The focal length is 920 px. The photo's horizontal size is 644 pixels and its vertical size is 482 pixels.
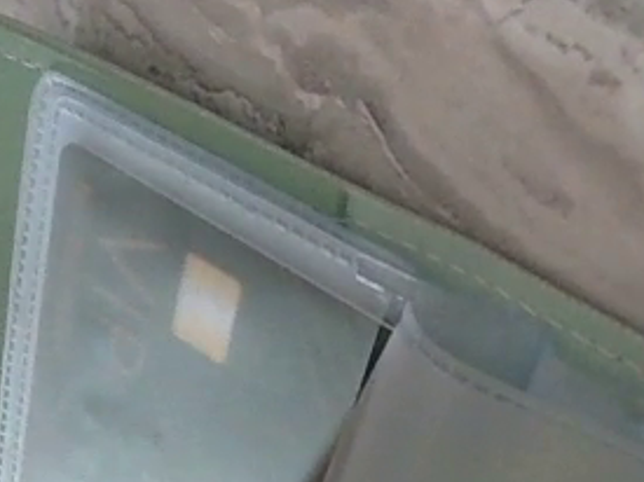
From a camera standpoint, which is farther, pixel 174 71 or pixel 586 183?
pixel 174 71

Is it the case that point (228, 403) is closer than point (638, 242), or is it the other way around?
point (638, 242)

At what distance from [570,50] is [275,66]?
36 millimetres

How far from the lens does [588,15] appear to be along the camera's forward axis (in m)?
0.085

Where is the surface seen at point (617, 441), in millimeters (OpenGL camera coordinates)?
(27, -18, -80)

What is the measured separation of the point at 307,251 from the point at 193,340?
2.2cm

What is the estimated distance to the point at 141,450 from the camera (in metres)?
0.119

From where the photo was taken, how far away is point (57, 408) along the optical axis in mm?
130

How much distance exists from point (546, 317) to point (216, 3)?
55 millimetres

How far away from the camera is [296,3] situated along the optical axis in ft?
0.346

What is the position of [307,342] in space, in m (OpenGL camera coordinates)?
(-0.001, -0.011, -0.099)

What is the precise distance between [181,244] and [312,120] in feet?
0.067

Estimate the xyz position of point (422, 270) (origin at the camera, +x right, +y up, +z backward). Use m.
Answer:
(0.010, -0.003, -0.091)

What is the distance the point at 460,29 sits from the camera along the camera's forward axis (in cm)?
9.3

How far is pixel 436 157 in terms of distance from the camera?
0.097 m

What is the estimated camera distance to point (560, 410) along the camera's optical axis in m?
0.083

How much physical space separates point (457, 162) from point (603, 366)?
2.6 cm

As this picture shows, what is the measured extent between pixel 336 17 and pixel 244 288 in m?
0.031

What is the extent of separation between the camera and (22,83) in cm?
11.9

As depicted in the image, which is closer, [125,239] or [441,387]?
[441,387]

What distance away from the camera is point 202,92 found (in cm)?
11.6
